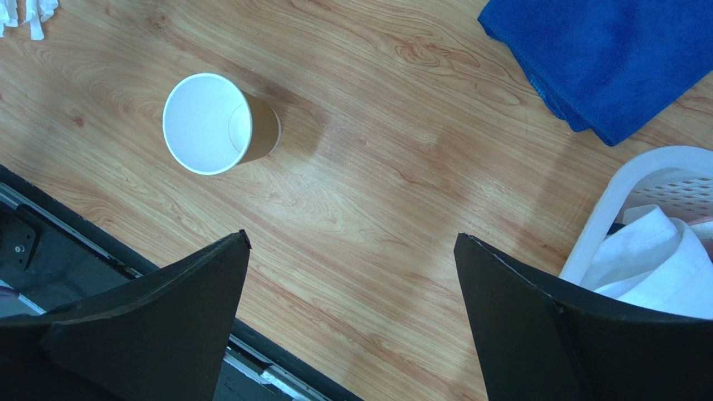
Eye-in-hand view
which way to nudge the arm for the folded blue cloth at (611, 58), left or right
right
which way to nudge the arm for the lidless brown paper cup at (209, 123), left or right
left
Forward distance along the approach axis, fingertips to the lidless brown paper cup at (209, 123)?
approx. 0.212 m
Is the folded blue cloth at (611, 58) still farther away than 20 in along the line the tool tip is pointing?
no
